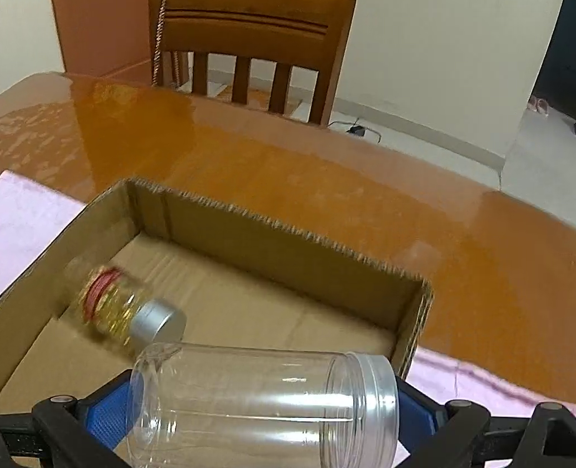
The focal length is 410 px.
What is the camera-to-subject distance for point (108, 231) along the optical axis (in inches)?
12.62

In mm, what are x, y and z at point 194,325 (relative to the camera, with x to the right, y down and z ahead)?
(-70, 68, 300)

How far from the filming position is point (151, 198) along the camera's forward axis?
0.325 metres

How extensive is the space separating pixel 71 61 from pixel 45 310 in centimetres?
162.0

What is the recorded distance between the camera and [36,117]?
527mm

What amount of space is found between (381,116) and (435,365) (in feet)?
6.311

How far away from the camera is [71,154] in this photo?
0.462m

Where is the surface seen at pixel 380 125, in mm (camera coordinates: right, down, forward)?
(483, -573, 2086)

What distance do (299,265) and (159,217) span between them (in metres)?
0.125

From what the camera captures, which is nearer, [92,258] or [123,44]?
[92,258]

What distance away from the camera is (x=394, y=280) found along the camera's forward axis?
27.7 cm

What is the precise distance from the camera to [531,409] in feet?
0.905

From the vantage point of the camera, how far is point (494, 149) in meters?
1.888

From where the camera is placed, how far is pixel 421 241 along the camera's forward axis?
40.2 centimetres

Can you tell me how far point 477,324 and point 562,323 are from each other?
0.362 ft

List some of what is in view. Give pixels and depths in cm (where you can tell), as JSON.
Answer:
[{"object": "clear lidless plastic jar", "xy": [264, 416]}, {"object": "box", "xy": [222, 224], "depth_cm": 31.4}]

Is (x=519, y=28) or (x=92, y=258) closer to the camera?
(x=92, y=258)

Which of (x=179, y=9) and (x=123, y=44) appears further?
(x=123, y=44)
